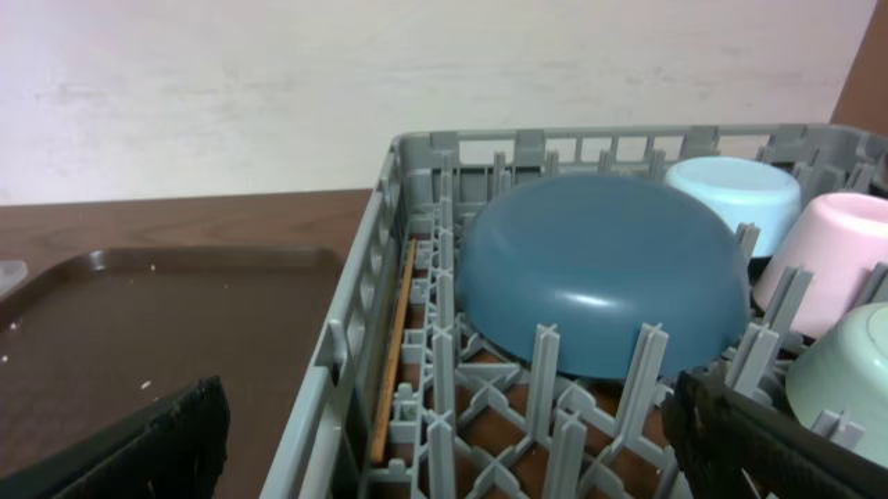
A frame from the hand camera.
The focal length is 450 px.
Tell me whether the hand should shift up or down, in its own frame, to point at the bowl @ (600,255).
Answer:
Down.
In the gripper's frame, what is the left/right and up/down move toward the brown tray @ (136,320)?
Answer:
Left by 10.3in, then down by 5.7in.
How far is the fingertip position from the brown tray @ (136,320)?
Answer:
15.3in.
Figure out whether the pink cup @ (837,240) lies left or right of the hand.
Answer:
Right.
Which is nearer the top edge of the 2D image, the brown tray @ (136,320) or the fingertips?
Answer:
The brown tray @ (136,320).
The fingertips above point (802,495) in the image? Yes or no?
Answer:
Yes.
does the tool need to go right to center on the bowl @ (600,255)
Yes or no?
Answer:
Yes.
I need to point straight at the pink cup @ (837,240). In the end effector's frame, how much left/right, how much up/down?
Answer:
Right by 9.9in, then down by 1.7in.
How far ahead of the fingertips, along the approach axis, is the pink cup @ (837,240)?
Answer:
7.4in.
